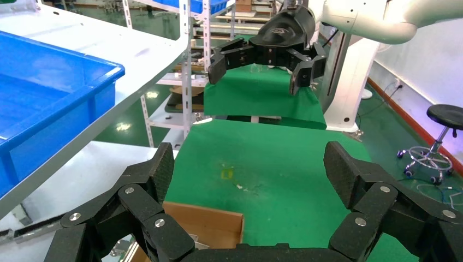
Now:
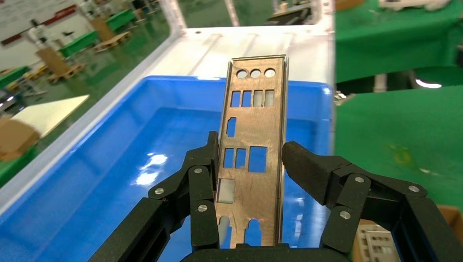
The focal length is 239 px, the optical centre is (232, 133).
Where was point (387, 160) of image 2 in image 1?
[214, 175]
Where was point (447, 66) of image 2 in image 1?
[298, 119]
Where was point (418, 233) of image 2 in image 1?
on the gripper
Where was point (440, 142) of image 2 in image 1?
[259, 165]
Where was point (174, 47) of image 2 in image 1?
[15, 16]
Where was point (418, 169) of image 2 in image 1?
[235, 185]
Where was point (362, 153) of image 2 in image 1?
[196, 167]
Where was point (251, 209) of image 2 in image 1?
out of view
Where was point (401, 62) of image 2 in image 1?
[268, 109]
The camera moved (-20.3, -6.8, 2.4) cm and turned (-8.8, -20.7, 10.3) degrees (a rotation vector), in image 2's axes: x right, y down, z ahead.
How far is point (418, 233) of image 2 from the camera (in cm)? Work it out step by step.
Same point in image 1: it moves with the camera, so can't triangulate
Estimated depth ~ 8.6 cm
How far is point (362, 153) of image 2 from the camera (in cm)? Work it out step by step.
Same point in image 1: (196, 167)
Lens distortion: small
With the camera's turn undone = (196, 167) rotated by (8.8, 20.7, -10.3) degrees = (286, 128)
Parallax in x = 286 - 362 = -76 px
Pixels from centre = 286 - 232 = 54 px
Depth = (focal length * move right - pixels from centre * move ahead) / parallax = (239 * (-20.3) - 54 * 2.4) / (-76) = (-4851.7 - 129.6) / (-76) = -4981.3 / (-76) = 65.5 cm
